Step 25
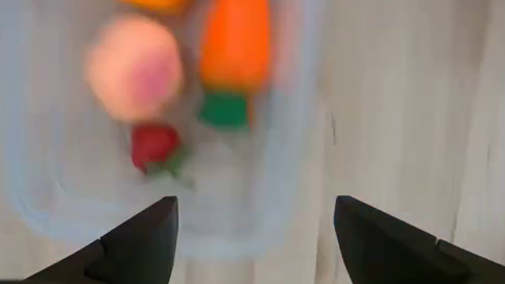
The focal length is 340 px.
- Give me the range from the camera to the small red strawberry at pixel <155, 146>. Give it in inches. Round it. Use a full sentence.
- From where the picture was taken, the small red strawberry at pixel <155, 146> is about 8 in away.
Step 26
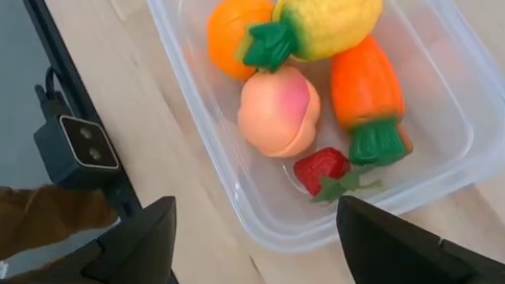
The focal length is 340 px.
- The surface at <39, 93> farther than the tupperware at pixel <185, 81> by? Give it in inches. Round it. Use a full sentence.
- Subtracting the depth of the tupperware at pixel <185, 81> from that of the surface at <39, 93> gives 3 in.
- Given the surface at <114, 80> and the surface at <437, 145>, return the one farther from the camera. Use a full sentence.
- Between the surface at <437, 145> and the surface at <114, 80>, the one that lies farther from the camera is the surface at <114, 80>.
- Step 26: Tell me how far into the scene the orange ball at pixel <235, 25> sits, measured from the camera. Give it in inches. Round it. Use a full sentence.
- The orange ball at pixel <235, 25> has a depth from the camera of 8 in.
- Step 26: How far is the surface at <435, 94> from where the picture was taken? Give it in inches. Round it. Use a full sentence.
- By my estimate, the surface at <435, 94> is 9 in from the camera.
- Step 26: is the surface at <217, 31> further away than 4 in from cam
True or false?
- True.
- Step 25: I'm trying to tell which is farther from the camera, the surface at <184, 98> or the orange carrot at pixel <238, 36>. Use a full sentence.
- From the camera's viewpoint, the farther of the surface at <184, 98> and the orange carrot at pixel <238, 36> is the surface at <184, 98>.
